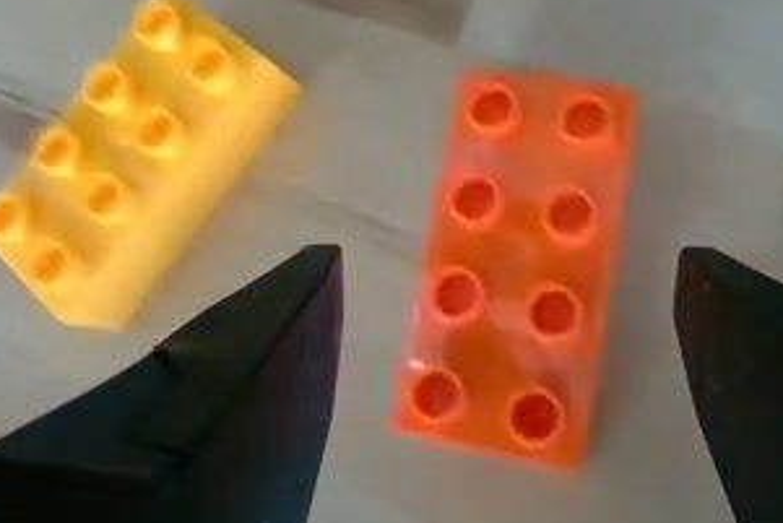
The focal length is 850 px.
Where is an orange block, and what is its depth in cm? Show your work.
Position in the image: (518, 264)
Edges: (487, 452), (557, 73)
Size in pixels = sqrt((557 - 487)^2 + (452 - 73)^2) = 385 px
Actual size ≈ 6.3 cm
Distance from the camera = focal length * actual size / size in pixels = 850 * 6.3 / 385 = 13.9 cm
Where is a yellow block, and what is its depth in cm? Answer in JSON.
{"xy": [133, 157], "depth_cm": 16.5}
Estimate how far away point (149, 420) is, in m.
0.06
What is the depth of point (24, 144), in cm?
19.6
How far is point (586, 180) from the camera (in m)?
0.14
